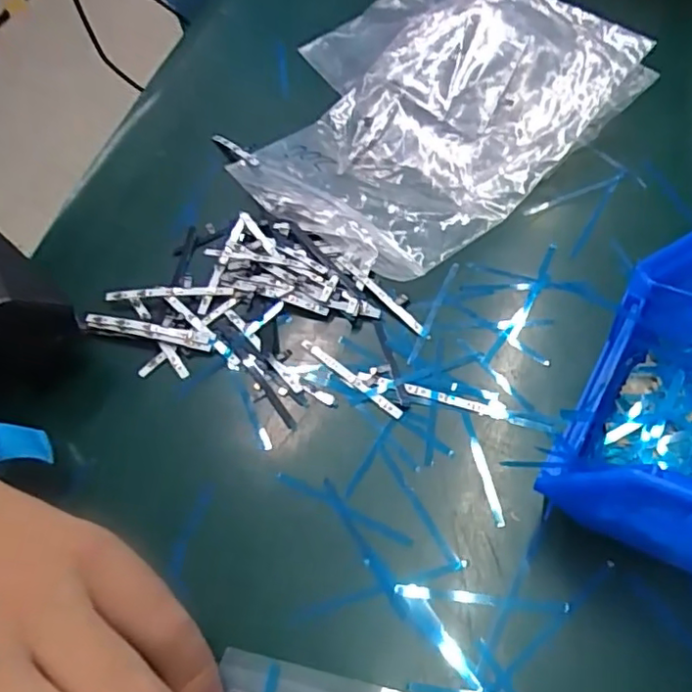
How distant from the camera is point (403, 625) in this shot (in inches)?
7.84

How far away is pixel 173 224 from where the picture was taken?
0.335 m

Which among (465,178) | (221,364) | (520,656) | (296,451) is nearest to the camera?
(520,656)

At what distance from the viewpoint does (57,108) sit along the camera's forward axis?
1.952 metres

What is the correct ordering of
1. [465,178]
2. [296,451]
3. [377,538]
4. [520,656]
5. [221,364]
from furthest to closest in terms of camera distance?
[465,178]
[221,364]
[296,451]
[377,538]
[520,656]

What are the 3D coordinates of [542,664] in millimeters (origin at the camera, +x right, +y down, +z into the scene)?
(65, 105, 182)

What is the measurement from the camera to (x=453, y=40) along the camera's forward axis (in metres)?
0.346

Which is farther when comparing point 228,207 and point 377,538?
point 228,207

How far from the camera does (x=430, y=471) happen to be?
0.230 metres

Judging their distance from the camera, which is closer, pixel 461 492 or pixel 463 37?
pixel 461 492

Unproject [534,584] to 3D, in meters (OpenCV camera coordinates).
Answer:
(0.067, 0.084, 0.196)

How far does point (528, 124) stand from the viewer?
316mm

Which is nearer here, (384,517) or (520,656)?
(520,656)

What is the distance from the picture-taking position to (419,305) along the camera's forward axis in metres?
0.278

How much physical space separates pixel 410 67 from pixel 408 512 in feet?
0.850

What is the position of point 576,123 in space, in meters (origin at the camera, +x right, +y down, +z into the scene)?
(0.118, -0.112, 0.303)

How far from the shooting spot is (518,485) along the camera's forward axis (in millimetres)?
220

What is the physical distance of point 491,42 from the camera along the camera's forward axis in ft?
1.111

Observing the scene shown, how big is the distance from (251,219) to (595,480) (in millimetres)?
224

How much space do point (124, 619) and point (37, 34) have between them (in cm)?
215.9

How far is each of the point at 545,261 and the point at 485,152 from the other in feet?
0.241

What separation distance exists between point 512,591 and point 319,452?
0.305ft

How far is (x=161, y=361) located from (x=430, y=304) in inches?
4.90
